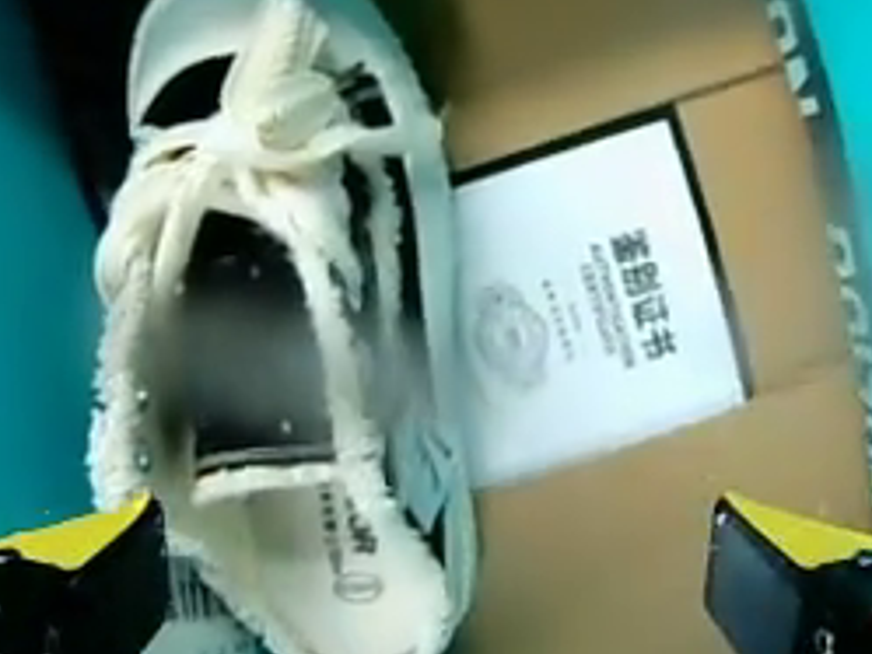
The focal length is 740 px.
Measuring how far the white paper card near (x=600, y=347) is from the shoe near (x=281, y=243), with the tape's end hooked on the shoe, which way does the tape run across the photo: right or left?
right
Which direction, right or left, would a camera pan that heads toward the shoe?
left
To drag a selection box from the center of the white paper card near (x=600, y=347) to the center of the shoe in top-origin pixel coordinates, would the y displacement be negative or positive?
negative
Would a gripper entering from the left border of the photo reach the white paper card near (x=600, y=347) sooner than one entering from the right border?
no
